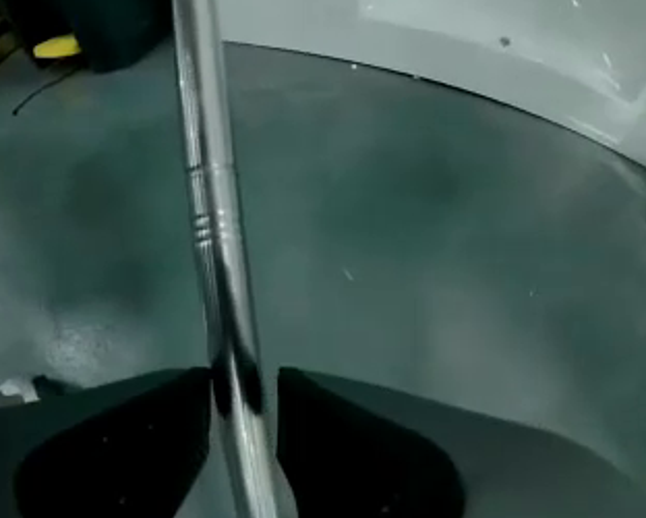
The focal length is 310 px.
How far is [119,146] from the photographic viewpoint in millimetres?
346

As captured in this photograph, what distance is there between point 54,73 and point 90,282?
531mm

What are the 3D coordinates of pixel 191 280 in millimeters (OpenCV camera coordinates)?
(-125, 23, 283)

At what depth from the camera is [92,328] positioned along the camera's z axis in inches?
9.84

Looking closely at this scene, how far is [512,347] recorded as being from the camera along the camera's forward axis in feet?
0.94

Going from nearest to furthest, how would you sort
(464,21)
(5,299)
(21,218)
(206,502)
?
(206,502) → (5,299) → (21,218) → (464,21)

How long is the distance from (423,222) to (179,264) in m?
0.26

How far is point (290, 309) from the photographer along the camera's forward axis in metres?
0.28

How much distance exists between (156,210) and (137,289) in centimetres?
9.5

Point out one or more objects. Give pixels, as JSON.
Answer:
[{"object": "pole", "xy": [203, 114]}]

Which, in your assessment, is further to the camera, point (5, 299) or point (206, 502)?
point (5, 299)

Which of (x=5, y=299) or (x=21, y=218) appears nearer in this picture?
(x=5, y=299)

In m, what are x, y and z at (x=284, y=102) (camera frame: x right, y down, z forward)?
(-0.046, -0.219, 0.405)

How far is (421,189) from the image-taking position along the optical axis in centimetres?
35.7

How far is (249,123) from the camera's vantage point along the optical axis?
1.251ft

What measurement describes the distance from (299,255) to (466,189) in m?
0.22

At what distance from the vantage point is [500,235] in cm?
34.0

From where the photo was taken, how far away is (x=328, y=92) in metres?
0.42
